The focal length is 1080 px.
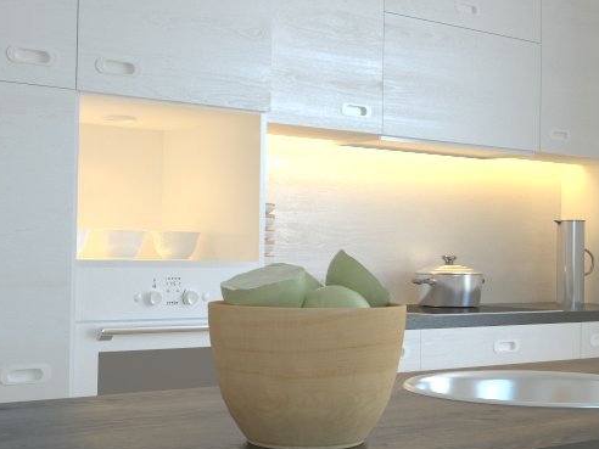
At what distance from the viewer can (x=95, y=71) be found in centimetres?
277

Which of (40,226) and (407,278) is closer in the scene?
(40,226)

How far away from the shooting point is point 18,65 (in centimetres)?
265

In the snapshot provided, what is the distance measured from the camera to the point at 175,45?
2911mm

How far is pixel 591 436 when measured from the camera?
3.79 feet

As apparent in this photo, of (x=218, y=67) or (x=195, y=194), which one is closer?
(x=218, y=67)

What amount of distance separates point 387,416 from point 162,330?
1.65 metres

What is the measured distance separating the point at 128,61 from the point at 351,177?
1.39 metres

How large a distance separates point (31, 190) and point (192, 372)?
0.68m

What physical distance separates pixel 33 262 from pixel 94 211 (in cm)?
75

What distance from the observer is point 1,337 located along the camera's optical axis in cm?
261

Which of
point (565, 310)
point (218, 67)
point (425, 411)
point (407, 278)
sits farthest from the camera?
point (407, 278)

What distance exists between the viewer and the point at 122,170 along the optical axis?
3.46m

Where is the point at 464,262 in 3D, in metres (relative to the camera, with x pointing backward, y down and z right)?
(-4.39, 0.15, 0.68)

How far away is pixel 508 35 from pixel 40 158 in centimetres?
201

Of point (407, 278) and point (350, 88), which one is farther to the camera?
point (407, 278)

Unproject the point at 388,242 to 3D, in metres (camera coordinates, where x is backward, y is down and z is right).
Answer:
(-4.14, 0.07, 0.35)

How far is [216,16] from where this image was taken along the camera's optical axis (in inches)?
118

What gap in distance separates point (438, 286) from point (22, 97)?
73.8 inches

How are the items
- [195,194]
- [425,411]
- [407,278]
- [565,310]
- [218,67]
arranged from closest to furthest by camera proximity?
[425,411], [218,67], [195,194], [565,310], [407,278]

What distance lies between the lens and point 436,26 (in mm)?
3771

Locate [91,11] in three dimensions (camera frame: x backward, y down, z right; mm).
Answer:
(-2763, -543, -528)

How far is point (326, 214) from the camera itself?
3962 millimetres
